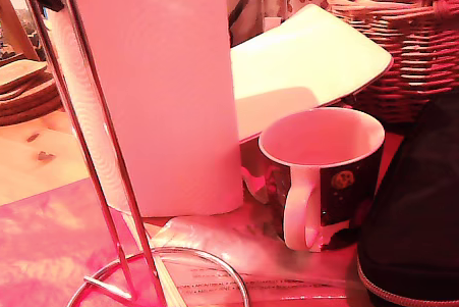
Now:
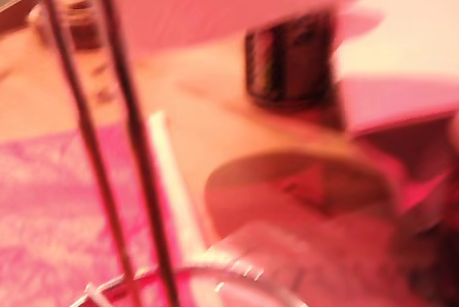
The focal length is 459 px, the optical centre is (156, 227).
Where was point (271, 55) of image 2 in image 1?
hidden
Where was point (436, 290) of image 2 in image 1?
[275, 230]
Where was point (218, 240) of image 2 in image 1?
[155, 233]
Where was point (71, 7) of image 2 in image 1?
out of view
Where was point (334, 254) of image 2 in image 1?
[222, 226]
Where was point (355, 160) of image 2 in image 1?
hidden
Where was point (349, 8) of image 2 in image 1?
[202, 75]
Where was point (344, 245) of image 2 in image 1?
[227, 219]
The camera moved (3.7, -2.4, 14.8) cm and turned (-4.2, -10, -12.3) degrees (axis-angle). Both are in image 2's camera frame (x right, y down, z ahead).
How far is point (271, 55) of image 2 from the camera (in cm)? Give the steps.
In image 1: hidden, so can't triangulate
Depth by eye ≈ 33.4 cm
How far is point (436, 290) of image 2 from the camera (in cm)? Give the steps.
In image 1: (275, 230)
Lens distortion: small
Without the rotation = (275, 230) rotated by (4.2, 10, 12.3) degrees = (365, 231)
Parallax in x = 365 - 436 = -71 px
Pixels from centre = 365 - 156 = 209 px
Depth = (focal length × move right - pixels from centre × move ahead) / parallax = (459 × 3.7 - 209 × 14.8) / (-71) = (1698.3 - 3093.2) / (-71) = -1394.9 / (-71) = 19.6 cm
